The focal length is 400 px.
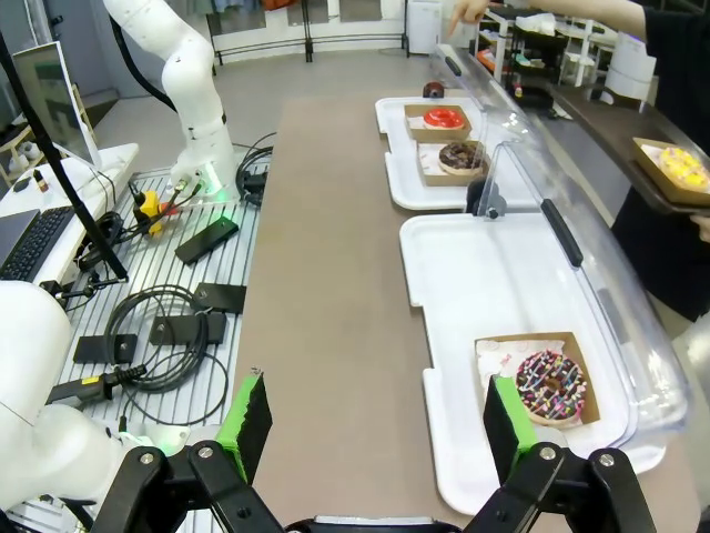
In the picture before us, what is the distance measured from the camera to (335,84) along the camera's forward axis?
10.576 feet

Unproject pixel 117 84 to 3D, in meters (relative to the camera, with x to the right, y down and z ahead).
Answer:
(-2.720, -2.180, 3.686)

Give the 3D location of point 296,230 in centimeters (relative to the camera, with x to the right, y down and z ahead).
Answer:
(-9.9, -7.7, 68.3)

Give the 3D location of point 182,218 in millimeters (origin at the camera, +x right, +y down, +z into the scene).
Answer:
(-438, -146, 956)

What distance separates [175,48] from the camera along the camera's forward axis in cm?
70.3

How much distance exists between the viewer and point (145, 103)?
11.637 feet

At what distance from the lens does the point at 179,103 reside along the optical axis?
0.772 metres

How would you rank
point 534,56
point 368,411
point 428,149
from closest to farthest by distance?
point 368,411
point 428,149
point 534,56

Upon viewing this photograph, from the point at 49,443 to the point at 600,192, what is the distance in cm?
272.5

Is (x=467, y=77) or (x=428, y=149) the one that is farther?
(x=428, y=149)

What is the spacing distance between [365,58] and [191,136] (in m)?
3.410

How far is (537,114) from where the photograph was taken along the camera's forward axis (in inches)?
112.32

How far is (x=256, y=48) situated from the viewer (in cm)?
381.7

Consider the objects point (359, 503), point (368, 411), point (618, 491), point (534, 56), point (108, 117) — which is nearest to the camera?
point (618, 491)

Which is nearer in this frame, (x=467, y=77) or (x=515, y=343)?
(x=515, y=343)

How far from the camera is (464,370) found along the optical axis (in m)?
0.484

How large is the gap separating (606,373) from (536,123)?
2.856 metres

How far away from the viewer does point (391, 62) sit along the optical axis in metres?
3.576

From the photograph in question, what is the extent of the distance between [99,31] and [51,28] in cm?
79.2

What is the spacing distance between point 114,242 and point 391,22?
3896mm

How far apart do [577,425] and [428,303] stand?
25.7 cm

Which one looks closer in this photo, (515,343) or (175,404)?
(515,343)

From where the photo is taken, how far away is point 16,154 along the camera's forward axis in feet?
6.750
